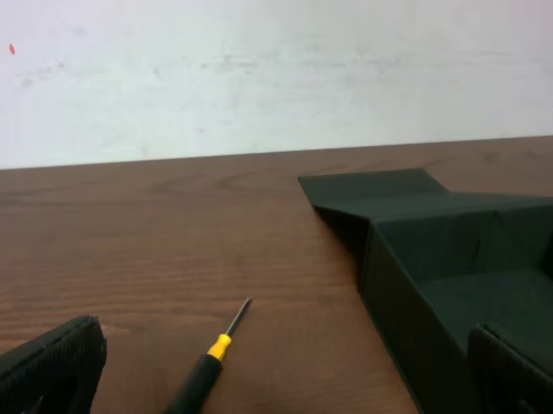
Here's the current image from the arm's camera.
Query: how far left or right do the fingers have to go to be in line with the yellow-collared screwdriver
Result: left 2.3 inches
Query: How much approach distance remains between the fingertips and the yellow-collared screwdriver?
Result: 4.0 inches
